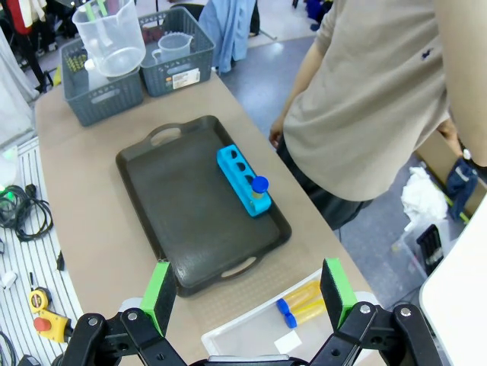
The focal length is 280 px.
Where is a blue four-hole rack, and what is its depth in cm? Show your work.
Position in the image: (240, 178)
Edges: (226, 146), (266, 210)
Span in pixels = sqrt((266 - 226)^2 + (210 - 146)^2) = 75 px
Actual span ≈ 17.5 cm
Distance = focal length * actual span / span in pixels = 280 * 17.5 / 75 = 65.3 cm
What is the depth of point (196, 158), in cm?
68.3
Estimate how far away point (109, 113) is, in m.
0.709
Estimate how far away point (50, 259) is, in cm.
65.1
